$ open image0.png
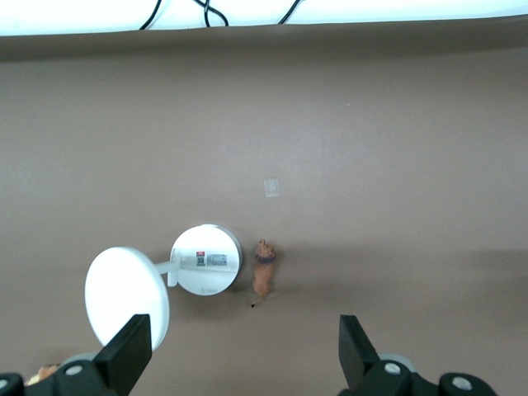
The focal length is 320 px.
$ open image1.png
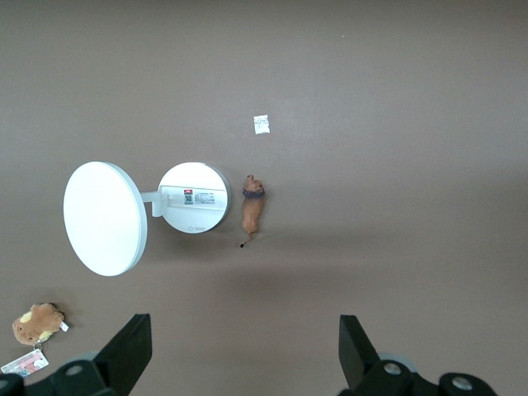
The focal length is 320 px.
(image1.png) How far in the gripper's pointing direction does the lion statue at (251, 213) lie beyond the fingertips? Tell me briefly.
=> About 34.4 cm.
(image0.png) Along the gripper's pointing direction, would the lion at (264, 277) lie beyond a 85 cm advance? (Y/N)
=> N
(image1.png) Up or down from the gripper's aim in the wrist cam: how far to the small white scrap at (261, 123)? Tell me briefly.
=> About 15.9 cm up.
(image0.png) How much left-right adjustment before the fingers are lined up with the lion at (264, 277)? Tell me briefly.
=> Roughly 0.7 cm to the right.
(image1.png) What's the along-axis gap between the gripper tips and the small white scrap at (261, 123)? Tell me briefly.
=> 38.6 cm forward.
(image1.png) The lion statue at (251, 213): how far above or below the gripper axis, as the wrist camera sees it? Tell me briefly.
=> 1.4 cm up relative to the gripper axis.
